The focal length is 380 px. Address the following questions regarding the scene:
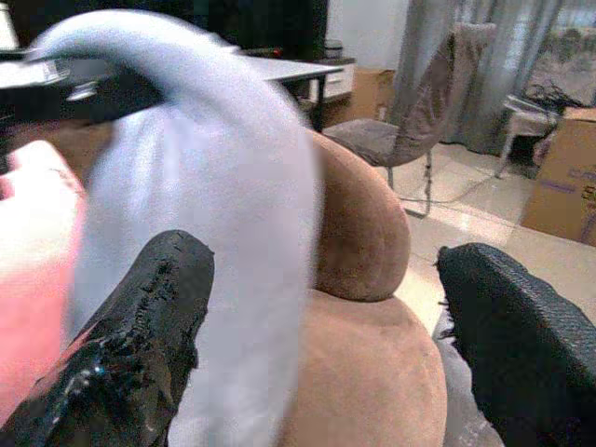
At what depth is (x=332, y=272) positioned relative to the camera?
0.778 meters

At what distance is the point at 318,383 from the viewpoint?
1.923ft

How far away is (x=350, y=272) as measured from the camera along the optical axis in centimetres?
76.0

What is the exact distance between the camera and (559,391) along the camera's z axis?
6.2cm

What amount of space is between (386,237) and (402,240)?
1.45 inches

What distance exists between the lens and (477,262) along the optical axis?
3.36 inches

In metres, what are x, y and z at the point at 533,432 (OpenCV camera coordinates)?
(0.042, 0.038, 0.068)

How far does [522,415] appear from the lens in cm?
7.0

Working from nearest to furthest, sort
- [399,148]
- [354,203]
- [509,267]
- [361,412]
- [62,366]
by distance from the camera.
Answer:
[62,366] < [509,267] < [361,412] < [354,203] < [399,148]

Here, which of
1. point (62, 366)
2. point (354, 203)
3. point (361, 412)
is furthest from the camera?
point (354, 203)

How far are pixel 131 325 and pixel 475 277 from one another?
0.071 m

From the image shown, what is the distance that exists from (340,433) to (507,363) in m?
0.520

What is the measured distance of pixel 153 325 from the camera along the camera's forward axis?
6.6 cm

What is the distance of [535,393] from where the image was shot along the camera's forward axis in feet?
0.219

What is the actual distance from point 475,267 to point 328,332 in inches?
24.73

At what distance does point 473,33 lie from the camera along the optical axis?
1238 mm

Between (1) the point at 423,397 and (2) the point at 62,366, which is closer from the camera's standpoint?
(2) the point at 62,366

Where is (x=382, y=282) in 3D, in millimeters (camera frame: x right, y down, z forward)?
(172, 123, 764)

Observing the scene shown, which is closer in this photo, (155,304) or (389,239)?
(155,304)

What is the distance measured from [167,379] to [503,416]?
2.59 inches

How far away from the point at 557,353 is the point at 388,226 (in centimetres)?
67.0

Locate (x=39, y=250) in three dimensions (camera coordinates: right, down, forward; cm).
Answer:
(-29.6, 3.3, 43.7)

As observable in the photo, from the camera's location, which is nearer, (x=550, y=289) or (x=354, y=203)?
(x=550, y=289)
